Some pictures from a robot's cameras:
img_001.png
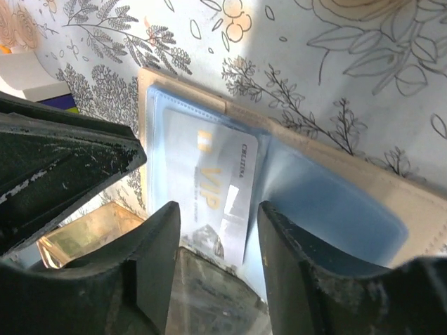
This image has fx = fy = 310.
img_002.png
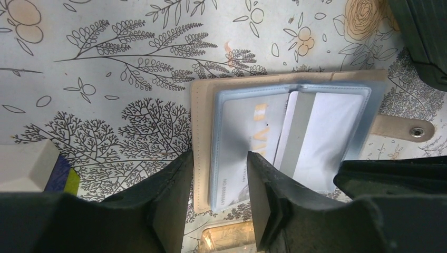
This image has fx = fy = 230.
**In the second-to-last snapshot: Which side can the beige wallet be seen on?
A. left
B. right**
B

